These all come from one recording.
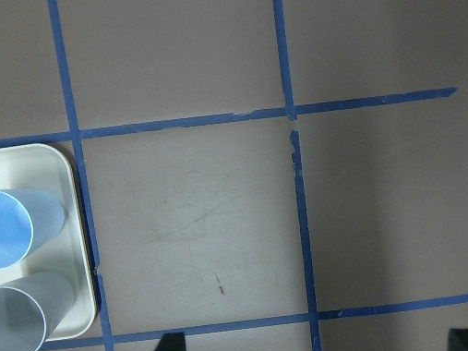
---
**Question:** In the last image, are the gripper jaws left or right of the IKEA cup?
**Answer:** Right.

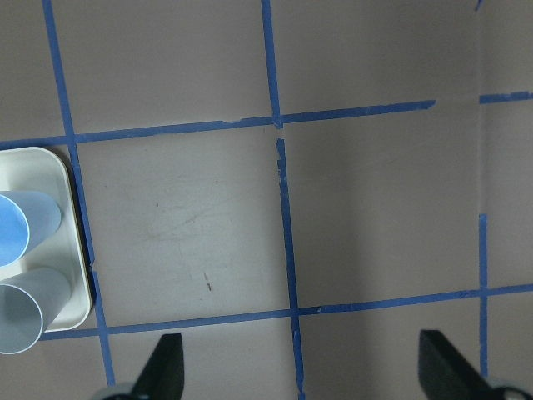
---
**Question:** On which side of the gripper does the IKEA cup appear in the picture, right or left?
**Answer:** Left.

